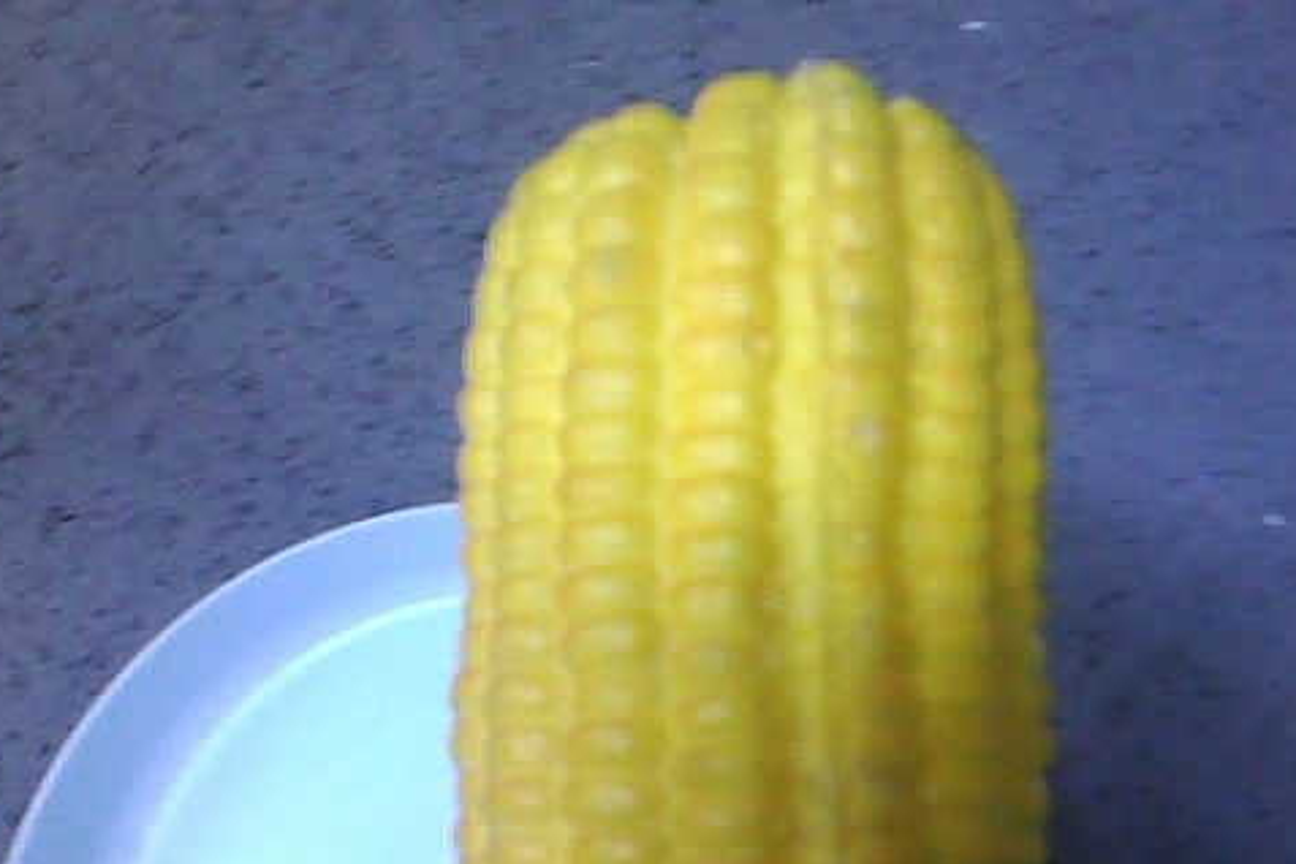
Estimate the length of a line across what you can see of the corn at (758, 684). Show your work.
True span ~ 4.3 cm
Endpoints: (457, 684), (1044, 684)
Apparent span = 1044 - 457 = 587 px
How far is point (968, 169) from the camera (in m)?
0.105
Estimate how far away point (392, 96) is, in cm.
32.1
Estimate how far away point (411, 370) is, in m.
0.299
